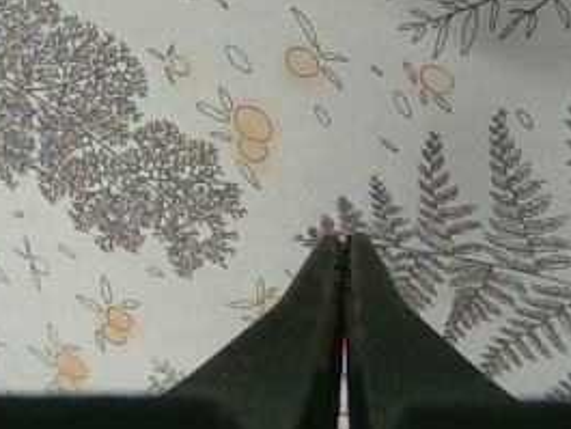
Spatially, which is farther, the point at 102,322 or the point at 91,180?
the point at 102,322

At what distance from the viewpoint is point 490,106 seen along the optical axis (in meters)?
0.19

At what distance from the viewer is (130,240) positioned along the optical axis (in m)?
0.26

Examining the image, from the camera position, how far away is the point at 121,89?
23.4 cm

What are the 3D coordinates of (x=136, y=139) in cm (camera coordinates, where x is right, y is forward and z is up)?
(-4.1, 24.1, 2.2)

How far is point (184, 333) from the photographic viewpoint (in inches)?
10.77

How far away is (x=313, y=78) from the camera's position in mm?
207

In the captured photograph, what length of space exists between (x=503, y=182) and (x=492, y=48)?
0.03 m

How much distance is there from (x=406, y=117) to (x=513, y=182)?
30 mm

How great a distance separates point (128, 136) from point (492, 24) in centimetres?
11.0

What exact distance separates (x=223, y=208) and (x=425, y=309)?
6.3cm

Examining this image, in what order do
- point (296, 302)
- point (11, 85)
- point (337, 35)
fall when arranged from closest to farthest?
point (296, 302)
point (337, 35)
point (11, 85)

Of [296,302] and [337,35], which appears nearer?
[296,302]

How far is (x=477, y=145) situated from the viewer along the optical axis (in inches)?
7.76

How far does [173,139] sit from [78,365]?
0.358 feet

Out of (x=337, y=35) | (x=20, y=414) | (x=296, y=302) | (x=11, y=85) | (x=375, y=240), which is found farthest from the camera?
(x=11, y=85)

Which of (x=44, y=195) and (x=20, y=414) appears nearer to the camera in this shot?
(x=20, y=414)

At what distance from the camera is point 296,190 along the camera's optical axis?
0.23 m

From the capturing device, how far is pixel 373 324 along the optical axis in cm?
10.1

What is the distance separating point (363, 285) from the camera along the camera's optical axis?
117 millimetres

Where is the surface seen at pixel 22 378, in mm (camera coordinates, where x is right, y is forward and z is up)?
(-95, 323, -59)

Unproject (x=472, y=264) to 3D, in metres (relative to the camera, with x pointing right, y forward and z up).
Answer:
(0.048, 0.215, -0.012)

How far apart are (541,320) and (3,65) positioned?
0.545ft
